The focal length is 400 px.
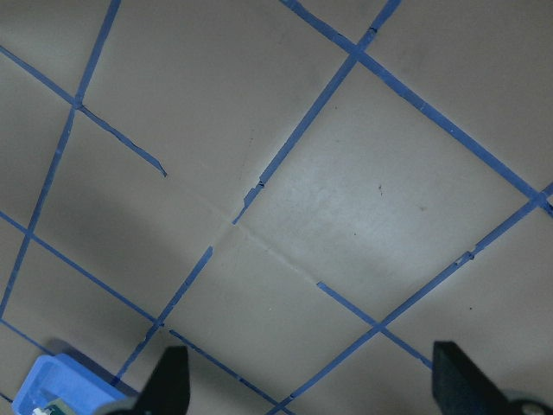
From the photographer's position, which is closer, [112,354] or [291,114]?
[291,114]

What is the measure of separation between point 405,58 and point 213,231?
12.03 inches

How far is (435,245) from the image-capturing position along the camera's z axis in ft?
1.522

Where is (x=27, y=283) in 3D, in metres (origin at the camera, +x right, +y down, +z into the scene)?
(-0.416, 0.125, 0.663)

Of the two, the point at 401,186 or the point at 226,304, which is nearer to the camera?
the point at 401,186

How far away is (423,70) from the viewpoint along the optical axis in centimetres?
38.7

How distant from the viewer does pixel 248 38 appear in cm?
41.2

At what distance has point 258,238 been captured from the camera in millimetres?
516

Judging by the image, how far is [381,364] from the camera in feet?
1.841

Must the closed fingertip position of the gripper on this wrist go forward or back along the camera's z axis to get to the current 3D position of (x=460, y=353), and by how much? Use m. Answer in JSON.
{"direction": "back", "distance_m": 0.027}

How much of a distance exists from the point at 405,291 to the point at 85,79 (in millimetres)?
465

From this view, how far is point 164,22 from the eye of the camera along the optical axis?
42.4 centimetres

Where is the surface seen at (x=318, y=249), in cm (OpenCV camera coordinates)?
(5.0, 5.2, 50.2)

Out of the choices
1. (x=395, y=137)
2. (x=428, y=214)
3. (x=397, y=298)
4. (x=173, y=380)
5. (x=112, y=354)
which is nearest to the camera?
(x=173, y=380)

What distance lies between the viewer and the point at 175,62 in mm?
440

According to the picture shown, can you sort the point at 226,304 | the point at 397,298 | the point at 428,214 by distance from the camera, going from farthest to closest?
the point at 226,304
the point at 397,298
the point at 428,214

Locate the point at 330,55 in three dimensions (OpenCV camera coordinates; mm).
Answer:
(52, -151, 400)

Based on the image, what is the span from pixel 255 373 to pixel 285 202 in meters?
0.304

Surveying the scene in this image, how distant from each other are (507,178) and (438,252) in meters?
0.111

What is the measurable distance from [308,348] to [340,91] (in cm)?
36.4

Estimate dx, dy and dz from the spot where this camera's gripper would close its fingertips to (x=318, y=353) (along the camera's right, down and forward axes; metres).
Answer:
(0.046, 0.152, 0.418)

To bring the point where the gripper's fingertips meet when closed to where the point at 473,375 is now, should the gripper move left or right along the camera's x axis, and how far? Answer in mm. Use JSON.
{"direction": "right", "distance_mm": 46}

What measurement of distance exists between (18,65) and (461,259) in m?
0.578

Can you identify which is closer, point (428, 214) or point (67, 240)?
point (428, 214)

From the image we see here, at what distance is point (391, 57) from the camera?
388 mm

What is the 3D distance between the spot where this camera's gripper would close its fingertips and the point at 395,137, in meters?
0.312

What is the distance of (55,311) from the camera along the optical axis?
2.223 feet
